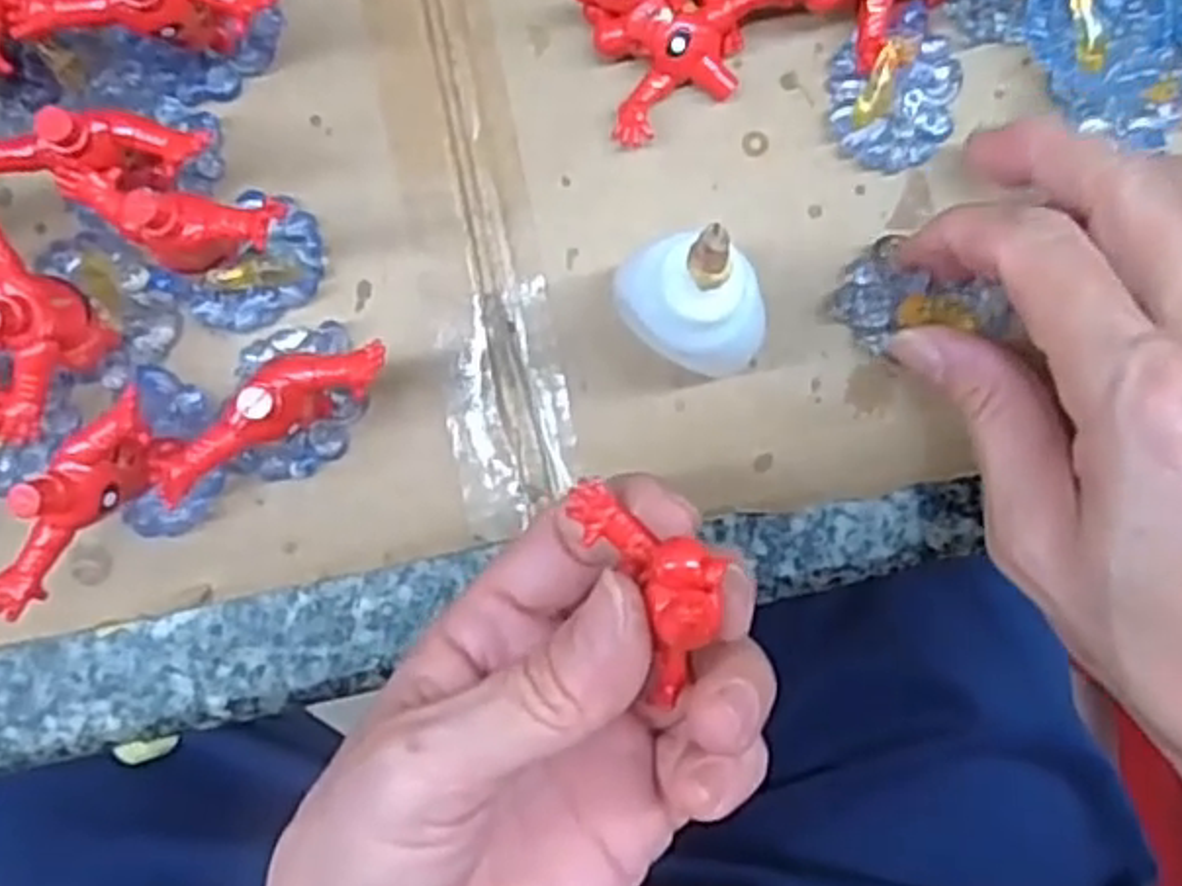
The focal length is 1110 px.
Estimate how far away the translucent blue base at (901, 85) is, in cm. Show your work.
Opposite edges: (909, 6), (909, 169)
Physical size ≈ 3.9 cm
Size in the image = 169 - 6 = 163 px
Depth = focal length * physical size / size in the image = 1110 * 3.9 / 163 = 26.6 cm
